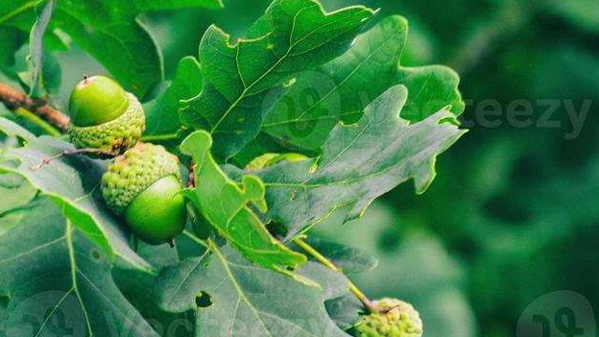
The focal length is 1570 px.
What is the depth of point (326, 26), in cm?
35.2
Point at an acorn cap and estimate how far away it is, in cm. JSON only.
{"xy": [136, 173], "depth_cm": 35.0}
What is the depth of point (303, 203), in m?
0.349
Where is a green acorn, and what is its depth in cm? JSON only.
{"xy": [147, 191], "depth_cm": 34.4}
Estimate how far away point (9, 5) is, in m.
0.401
